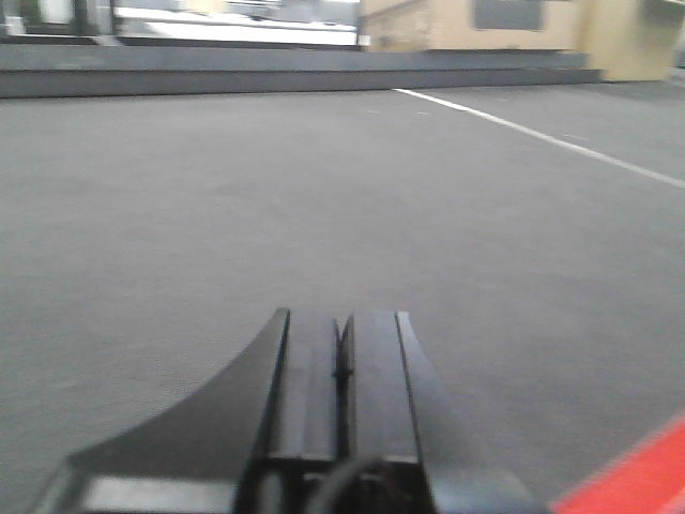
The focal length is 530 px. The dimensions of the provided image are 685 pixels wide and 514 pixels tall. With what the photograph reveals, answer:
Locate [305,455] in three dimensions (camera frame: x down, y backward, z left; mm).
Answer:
(35, -82, 4)

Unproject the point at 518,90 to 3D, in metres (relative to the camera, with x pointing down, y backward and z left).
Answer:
(-0.339, -1.284, -0.453)

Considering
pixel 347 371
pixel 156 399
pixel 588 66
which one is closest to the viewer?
pixel 347 371

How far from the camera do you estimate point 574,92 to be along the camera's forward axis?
131.0 cm

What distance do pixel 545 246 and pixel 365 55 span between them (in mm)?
729

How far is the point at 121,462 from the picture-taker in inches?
2.60

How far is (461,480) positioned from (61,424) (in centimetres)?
26.9

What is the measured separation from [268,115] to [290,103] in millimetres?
104

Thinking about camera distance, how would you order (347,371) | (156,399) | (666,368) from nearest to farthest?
(347,371) < (156,399) < (666,368)

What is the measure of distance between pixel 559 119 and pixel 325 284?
79.8 cm

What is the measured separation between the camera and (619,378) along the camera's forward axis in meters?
0.335

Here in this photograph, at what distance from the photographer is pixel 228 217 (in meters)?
0.523

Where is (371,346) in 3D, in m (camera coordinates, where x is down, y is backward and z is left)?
(0.023, -0.107, -0.008)

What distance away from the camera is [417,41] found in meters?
1.153

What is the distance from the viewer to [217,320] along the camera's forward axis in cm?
37.2

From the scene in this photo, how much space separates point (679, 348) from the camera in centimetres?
36.6

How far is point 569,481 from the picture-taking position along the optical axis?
0.271 meters

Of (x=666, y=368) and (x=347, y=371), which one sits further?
(x=666, y=368)

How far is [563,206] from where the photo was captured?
61.2 cm

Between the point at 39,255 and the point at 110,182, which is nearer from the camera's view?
the point at 39,255

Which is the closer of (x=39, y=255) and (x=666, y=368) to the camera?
(x=666, y=368)

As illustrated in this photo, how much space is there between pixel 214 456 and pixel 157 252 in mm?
411
